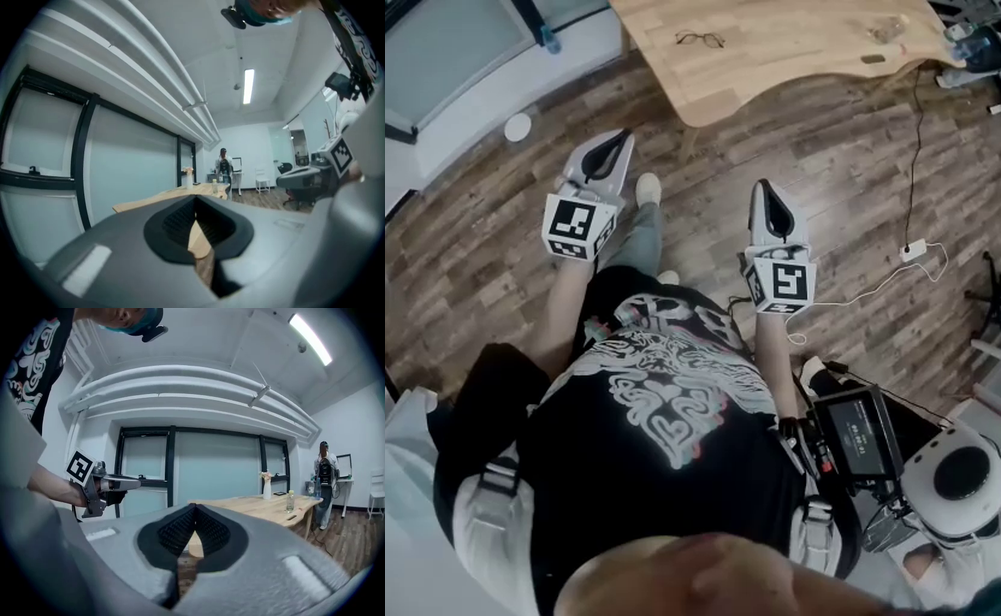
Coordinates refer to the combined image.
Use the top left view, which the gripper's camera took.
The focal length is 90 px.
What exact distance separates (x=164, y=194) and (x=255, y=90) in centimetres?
395.1

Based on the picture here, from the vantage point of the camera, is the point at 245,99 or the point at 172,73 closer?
the point at 172,73

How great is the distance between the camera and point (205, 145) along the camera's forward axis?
331.9 cm

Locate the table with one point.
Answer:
[175, 195]

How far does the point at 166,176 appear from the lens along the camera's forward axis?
1750 millimetres

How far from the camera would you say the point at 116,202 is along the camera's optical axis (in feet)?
2.662

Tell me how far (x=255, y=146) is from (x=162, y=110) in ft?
11.412

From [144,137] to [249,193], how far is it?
3.623 meters

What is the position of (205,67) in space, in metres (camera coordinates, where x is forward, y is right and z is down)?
(1.855, 0.295, -2.155)

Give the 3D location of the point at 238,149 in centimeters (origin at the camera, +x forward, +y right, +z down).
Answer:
(341.1, 180.5, -2.0)

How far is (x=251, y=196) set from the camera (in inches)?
98.29

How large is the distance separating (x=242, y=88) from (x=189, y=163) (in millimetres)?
3064

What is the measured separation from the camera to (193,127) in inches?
91.54

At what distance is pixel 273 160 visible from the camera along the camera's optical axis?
278.1cm

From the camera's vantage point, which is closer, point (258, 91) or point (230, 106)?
point (258, 91)

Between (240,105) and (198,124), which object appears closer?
(198,124)

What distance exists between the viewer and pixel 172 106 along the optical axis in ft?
4.702

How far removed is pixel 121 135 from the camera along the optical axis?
101.6cm
